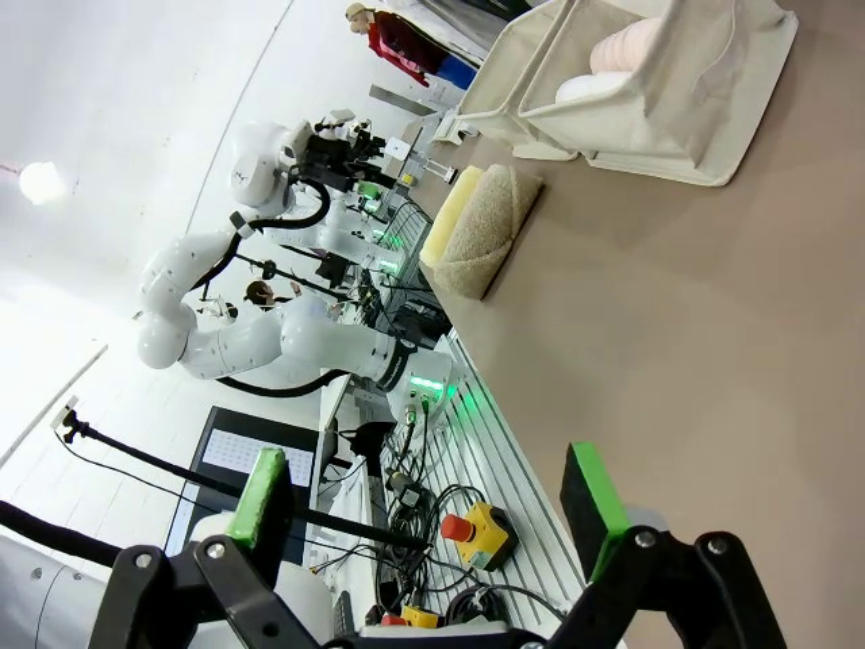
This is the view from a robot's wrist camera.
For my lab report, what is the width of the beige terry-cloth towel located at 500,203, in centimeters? 8.7 centimeters
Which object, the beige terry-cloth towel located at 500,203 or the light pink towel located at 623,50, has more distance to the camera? The beige terry-cloth towel
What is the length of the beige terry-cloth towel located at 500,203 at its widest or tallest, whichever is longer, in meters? 0.202 meters
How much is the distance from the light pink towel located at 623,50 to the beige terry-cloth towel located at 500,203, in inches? 11.4 inches
